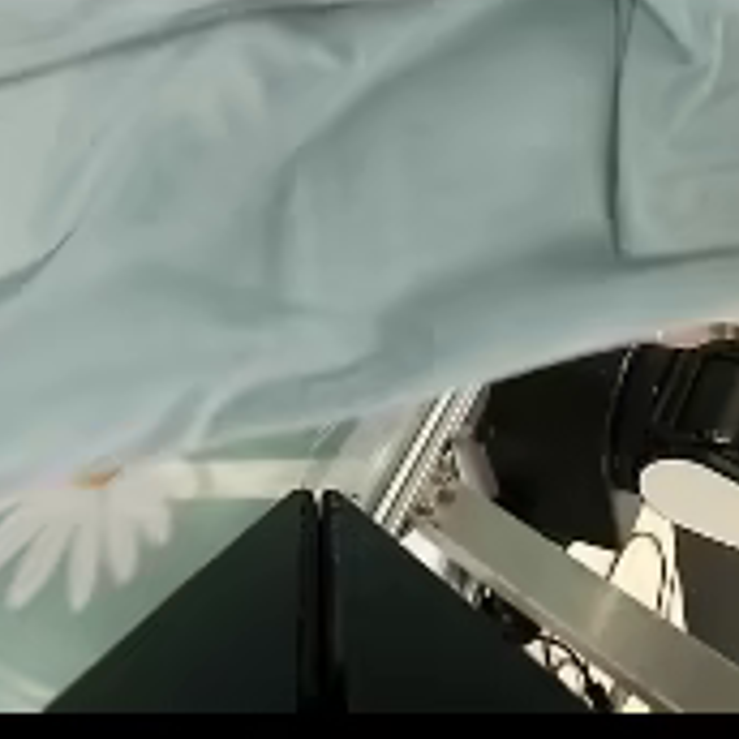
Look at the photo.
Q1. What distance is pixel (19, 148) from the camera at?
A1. 0.282 m.

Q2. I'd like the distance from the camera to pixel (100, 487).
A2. 0.341 m.

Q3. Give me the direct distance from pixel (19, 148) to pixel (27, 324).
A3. 0.051 m.

